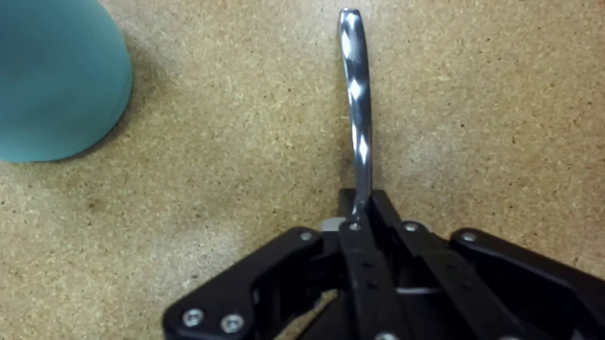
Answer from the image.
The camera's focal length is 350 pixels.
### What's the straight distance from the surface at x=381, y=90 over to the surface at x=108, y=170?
It comes to 5.8 inches.

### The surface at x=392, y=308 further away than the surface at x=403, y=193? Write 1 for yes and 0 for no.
0

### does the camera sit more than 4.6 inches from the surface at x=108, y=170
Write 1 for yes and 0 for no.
1

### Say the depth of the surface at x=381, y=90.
7.4 inches or so.

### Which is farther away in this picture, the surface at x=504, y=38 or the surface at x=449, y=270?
The surface at x=504, y=38 is further away.

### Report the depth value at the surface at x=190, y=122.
It's about 7.1 inches away.

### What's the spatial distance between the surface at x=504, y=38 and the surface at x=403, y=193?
Close to 4.3 inches.

